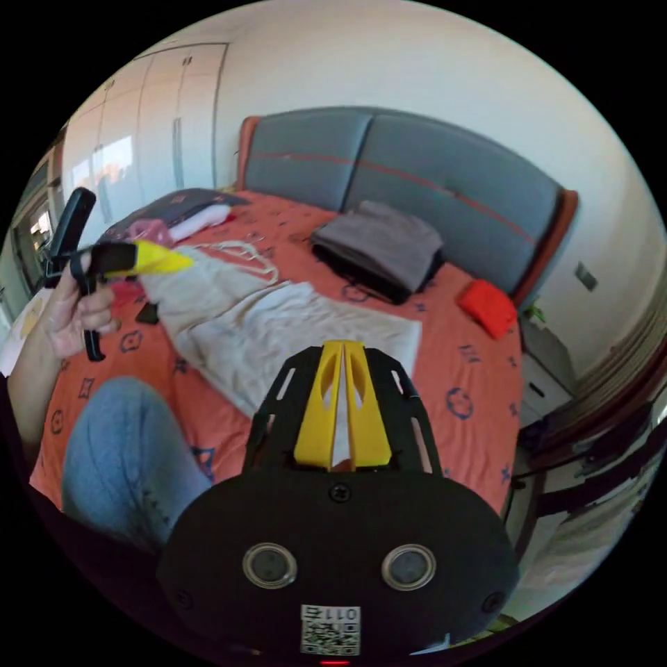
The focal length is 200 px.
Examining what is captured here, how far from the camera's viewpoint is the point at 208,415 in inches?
10.12

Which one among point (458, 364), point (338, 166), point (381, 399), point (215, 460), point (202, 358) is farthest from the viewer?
point (338, 166)

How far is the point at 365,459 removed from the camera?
0.190 feet

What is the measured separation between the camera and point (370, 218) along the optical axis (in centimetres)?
54.5

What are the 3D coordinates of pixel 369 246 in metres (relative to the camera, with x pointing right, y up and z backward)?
(0.088, 0.244, -0.463)

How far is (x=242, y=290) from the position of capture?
1.310ft

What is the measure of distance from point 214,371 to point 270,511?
0.307 meters

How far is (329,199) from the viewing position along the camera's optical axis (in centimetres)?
86.5

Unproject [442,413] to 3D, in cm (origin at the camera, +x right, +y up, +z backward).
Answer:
(20.0, -13.3, -31.8)

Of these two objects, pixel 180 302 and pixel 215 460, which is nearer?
pixel 215 460

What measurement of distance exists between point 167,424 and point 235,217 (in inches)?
37.05

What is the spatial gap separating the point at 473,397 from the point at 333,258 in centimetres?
50.0

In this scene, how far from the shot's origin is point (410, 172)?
1.980ft

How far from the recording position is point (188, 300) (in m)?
0.347

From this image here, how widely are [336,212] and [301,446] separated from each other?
1082mm

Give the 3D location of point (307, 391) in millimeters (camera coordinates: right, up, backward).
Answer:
(-12, -22, -82)

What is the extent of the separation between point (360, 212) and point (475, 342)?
1.782 feet

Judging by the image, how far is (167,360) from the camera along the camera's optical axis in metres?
0.289

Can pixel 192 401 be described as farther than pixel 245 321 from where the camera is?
No

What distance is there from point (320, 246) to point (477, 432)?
0.603 meters

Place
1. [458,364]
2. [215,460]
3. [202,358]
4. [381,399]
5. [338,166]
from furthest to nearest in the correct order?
1. [338,166]
2. [458,364]
3. [202,358]
4. [215,460]
5. [381,399]

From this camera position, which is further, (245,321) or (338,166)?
(338,166)

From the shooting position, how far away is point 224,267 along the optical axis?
428 millimetres
